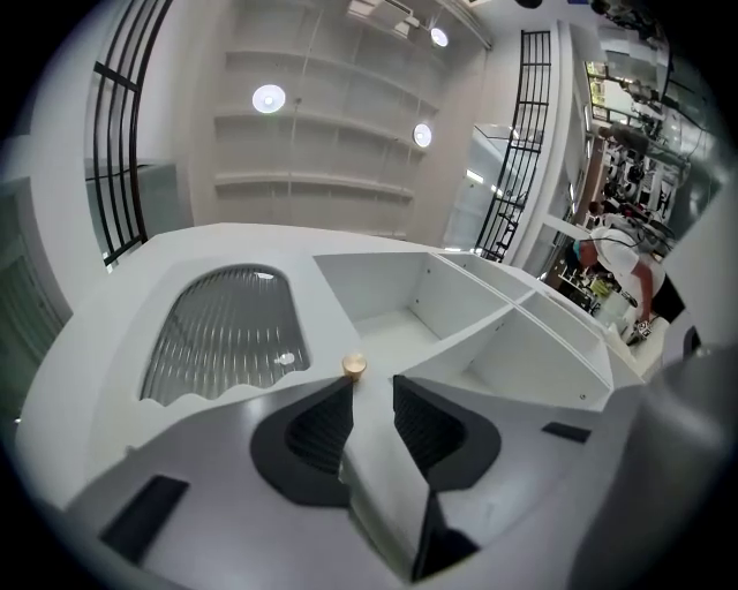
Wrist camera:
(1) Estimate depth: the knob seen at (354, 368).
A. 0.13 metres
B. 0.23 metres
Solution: A
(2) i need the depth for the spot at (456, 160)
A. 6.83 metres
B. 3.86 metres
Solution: B
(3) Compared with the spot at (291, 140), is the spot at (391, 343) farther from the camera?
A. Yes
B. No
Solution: B
